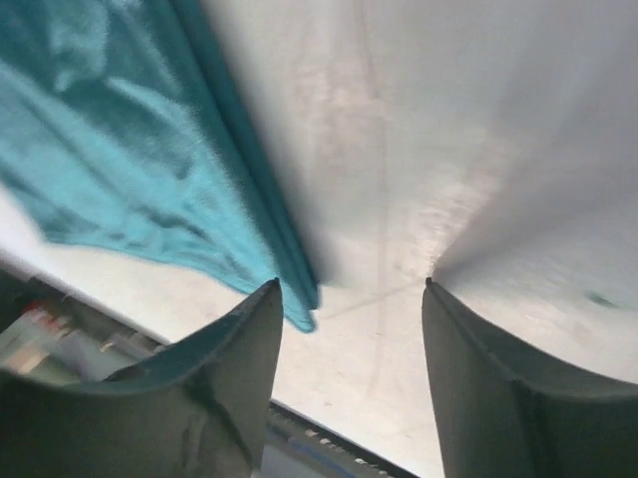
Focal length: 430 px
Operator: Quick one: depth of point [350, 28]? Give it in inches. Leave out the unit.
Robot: 3.9
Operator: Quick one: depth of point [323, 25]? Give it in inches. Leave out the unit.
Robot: 4.0
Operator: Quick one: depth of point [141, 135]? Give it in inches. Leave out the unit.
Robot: 6.5
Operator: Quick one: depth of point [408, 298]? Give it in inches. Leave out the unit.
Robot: 6.3
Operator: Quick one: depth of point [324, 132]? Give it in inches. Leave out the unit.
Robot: 4.9
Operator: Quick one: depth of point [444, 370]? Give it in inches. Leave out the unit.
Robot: 4.3
